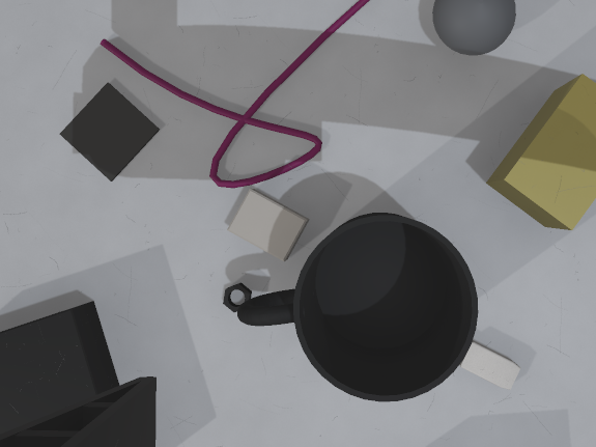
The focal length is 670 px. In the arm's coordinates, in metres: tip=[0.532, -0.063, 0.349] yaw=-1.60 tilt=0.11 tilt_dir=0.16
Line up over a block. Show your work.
Block: at (267, 224)
Spot straight below the gripper: (376, 266)
Offset right in the picture: about -0.069 m
Offset up in the picture: about 0.026 m
Picture right, in the arm's axes = (cos(yaw), sin(yaw)) = (cos(-1.60), sin(-1.60)) = (-0.029, -1.000)
Picture up, in the arm's axes = (-sin(yaw), cos(yaw)) = (1.000, -0.029)
Move = offset right * picture right + offset up * picture up = -0.069 * (-0.029, -1.000) + 0.026 * (1.000, -0.029) = (0.028, 0.068) m
Goal = tip + move = (0.532, -0.063) + (0.028, 0.068) = (0.560, 0.005) m
Length of the move = sqrt(0.028^2 + 0.068^2) = 0.074 m
Lined up before the move (within 0.02 m)? 0.074 >= 0.02, so no
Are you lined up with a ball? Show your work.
Ball: at (474, 12)
Spot straight below the gripper: (376, 266)
Offset right in the picture: about 0.054 m
Offset up in the picture: about 0.155 m
Picture right, in the arm's axes = (cos(yaw), sin(yaw)) = (cos(-1.60), sin(-1.60)) = (-0.029, -1.000)
Picture up, in the arm's axes = (-sin(yaw), cos(yaw)) = (1.000, -0.029)
Move = offset right * picture right + offset up * picture up = 0.054 * (-0.029, -1.000) + 0.155 * (1.000, -0.029) = (0.153, -0.058) m
Goal = tip + move = (0.532, -0.063) + (0.153, -0.058) = (0.685, -0.121) m
Length of the move = sqrt(0.153^2 + (-0.058)^2) = 0.164 m
Lined up (within 0.02 m)? 0.164 >= 0.02, so no
